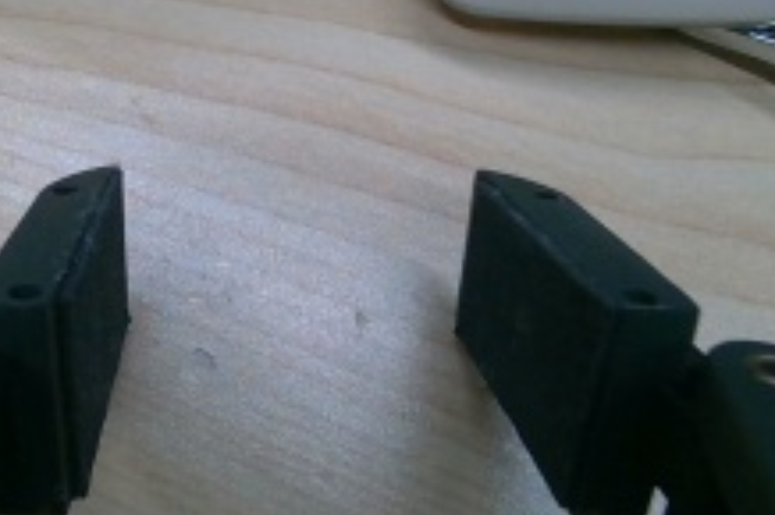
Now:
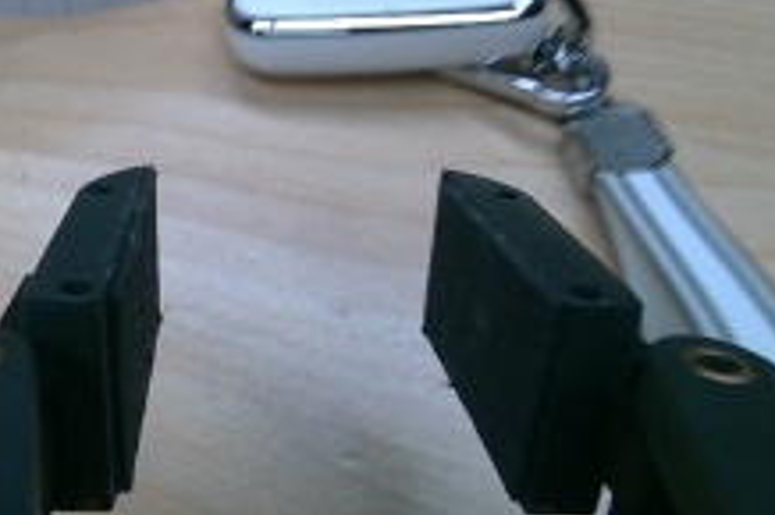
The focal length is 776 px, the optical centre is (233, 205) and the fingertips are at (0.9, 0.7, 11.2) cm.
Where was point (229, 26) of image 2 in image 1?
out of view
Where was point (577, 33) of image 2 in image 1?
out of view
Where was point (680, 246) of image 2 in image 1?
out of view
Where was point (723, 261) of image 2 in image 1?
out of view
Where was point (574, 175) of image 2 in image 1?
out of view
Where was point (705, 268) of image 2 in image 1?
out of view
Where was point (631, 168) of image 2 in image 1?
out of view
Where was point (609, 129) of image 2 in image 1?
out of view
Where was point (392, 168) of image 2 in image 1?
[629, 148]
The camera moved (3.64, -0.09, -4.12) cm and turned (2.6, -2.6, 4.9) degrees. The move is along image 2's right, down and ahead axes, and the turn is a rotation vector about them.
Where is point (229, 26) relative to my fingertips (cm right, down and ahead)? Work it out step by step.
Match in image 1: out of view, so can't triangulate
Estimated depth ≈ 16.6 cm
Right of the camera = (x - centre x) · depth / focal length = (229 - 233) · 16.6 / 776 = -0.1 cm
Down from the camera = (y - centre y) · depth / focal length = (26 - 205) · 16.6 / 776 = -3.8 cm
From the fingertips = (right, down, depth) - fingertips = (-0.1, -3.8, 16.6) - (0.9, 0.7, 11.2) = (-1.0, -4.5, 5.4) cm
Between the fingers? no
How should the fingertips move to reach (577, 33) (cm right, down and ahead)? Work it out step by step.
Match in image 1: out of view, so can't triangulate
Estimated depth ≈ 15.6 cm
Right of the camera = (x - centre x) · depth / focal length = (577 - 233) · 15.6 / 776 = 6.9 cm
Down from the camera = (y - centre y) · depth / focal length = (33 - 205) · 15.6 / 776 = -3.5 cm
From the fingertips = (right, down, depth) - fingertips = (6.9, -3.5, 15.6) - (0.9, 0.7, 11.2) = (6.0, -4.2, 4.4) cm
Between the fingers? no
